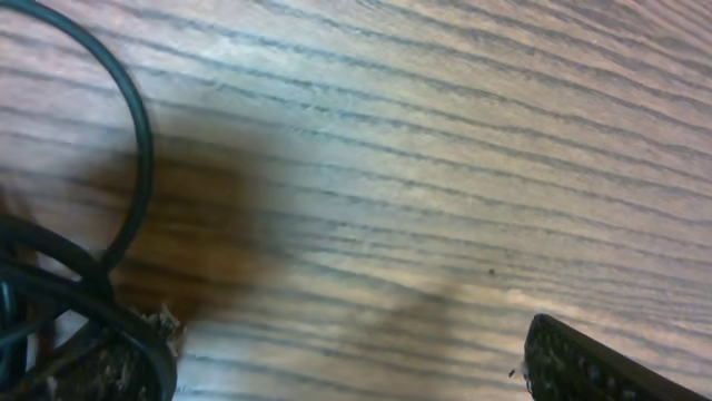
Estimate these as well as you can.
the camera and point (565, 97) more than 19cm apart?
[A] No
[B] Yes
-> A
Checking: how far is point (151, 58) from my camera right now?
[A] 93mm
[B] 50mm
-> A
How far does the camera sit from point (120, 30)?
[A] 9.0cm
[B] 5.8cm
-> A
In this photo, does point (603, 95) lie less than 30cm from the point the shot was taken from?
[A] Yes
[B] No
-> A
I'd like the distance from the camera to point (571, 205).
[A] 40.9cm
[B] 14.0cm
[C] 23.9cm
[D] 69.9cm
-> B
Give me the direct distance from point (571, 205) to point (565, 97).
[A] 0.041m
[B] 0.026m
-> A
